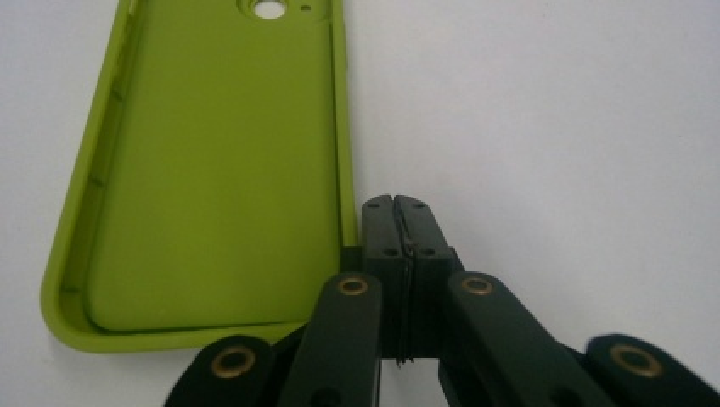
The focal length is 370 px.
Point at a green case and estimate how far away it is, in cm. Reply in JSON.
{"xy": [206, 228], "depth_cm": 8.9}
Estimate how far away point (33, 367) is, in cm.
9.6
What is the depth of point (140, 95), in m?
0.108
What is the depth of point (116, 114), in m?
0.102
